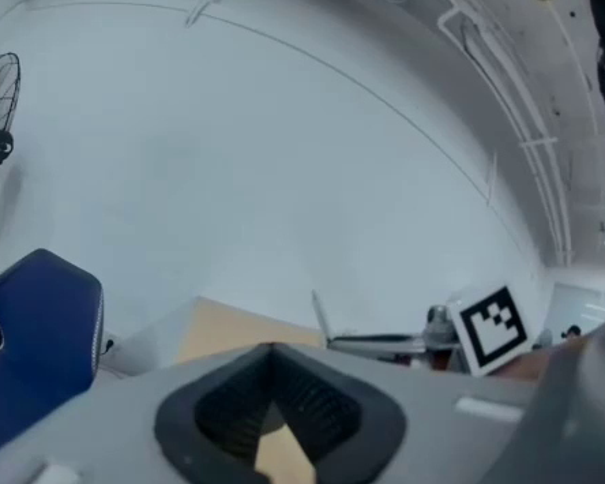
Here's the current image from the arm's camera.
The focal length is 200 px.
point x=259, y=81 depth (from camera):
849 millimeters.
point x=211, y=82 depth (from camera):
762 millimeters.
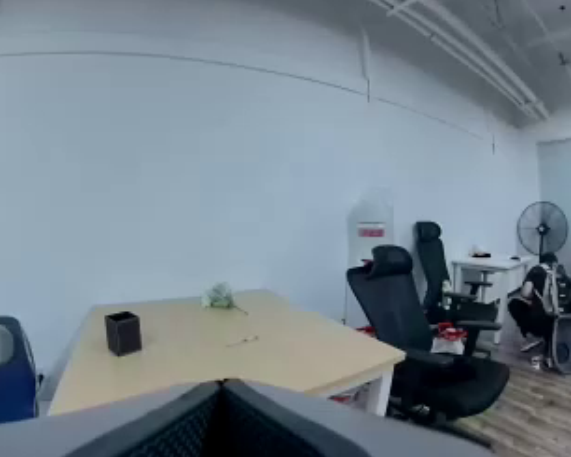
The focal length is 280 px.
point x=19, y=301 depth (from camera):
1000 millimeters.
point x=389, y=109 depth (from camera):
2394 millimeters.
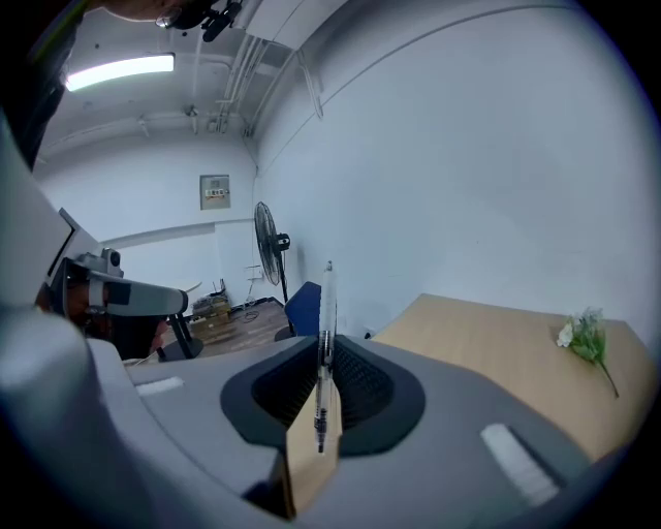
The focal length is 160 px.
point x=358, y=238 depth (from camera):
979 millimeters.
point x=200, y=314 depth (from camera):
1837 millimeters.
